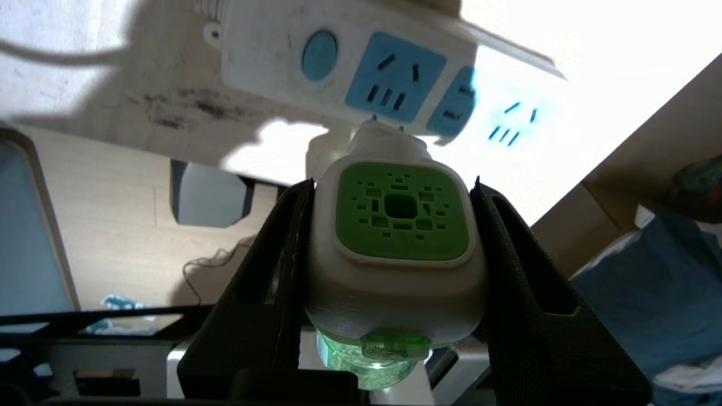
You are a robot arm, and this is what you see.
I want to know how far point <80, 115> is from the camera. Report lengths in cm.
About 18.8 centimetres.

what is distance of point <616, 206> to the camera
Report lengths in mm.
Maybe 1198 millimetres.

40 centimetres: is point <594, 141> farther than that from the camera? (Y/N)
N.

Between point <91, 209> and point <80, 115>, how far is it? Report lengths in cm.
They're about 130.3 centimetres apart.

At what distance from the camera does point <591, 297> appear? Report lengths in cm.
108.1 centimetres.

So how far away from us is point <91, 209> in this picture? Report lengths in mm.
About 1240 millimetres.

